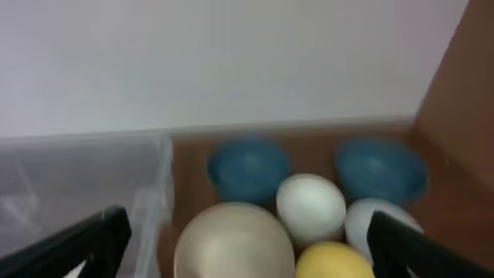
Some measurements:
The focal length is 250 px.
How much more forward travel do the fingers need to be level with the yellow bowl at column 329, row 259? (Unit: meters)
I'd say 0.190 meters.
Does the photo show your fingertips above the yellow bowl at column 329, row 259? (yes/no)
Yes.
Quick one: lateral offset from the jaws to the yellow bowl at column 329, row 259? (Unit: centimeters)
That's 12.5 centimeters right.
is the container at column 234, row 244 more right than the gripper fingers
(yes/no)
no
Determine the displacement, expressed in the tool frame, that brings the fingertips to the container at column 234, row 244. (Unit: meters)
Go 0.019 meters left, 0.263 meters down and 0.234 meters forward.
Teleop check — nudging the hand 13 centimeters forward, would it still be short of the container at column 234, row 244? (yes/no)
yes
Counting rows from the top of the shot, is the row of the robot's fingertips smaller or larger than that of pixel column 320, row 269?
The row number is smaller for the robot's fingertips.
